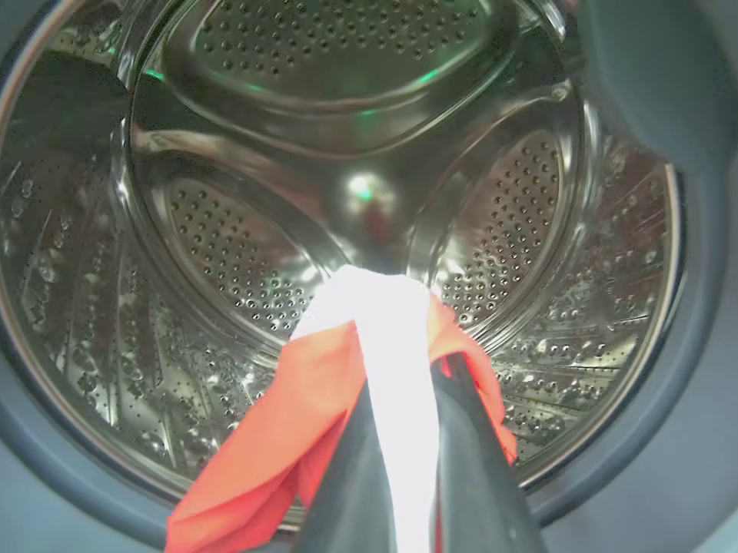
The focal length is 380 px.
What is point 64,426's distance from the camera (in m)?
0.203

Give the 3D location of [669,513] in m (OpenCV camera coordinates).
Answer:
(0.116, 0.093, 0.127)

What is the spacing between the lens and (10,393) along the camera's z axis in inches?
6.83

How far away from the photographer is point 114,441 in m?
0.226

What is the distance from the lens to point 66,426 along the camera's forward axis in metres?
0.203

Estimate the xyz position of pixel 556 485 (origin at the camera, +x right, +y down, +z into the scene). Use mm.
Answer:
(103, 116, 192)

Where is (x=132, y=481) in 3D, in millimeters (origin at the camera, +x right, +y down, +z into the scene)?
(-129, 113, 218)

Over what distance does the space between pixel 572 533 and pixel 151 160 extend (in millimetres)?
378

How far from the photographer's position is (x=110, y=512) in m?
0.198

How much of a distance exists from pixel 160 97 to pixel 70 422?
0.223 m

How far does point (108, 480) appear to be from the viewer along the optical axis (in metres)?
0.208

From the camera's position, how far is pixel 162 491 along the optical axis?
227 mm

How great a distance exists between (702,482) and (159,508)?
0.861 ft

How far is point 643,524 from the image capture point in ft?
0.449

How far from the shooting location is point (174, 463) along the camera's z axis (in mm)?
249
